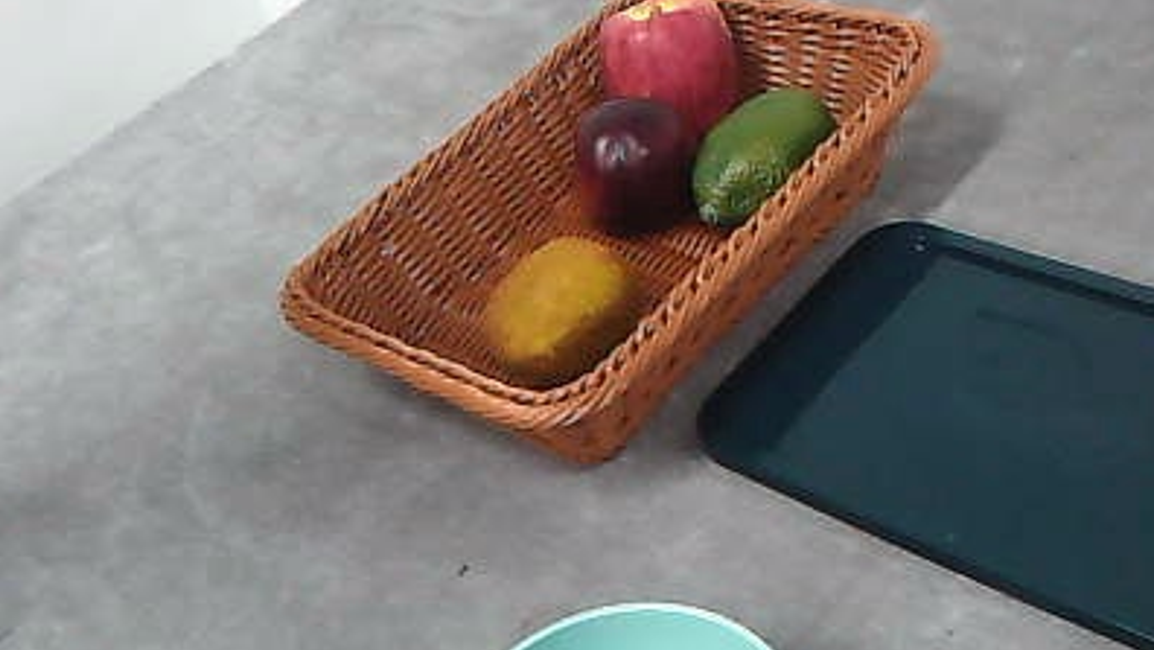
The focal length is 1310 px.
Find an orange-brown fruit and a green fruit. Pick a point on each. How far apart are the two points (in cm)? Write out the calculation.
Orange-brown fruit: at (558, 301), depth ≈ 55.1 cm
Green fruit: at (759, 150), depth ≈ 58.9 cm
Gap across the image ≈ 11.4 cm
Depth gap = 58.9 − 55.1 = 3.8 cm
Straight-line distance = √(gap across the image² + depth gap²) = √(11.4² + 3.8²) = 12.0 cm
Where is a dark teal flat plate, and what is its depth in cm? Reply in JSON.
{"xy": [1108, 444], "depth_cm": 50.2}
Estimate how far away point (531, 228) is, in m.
0.667
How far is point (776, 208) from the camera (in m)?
0.553
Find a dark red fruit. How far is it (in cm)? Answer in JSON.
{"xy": [630, 155], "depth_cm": 60.2}
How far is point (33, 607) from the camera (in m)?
0.577
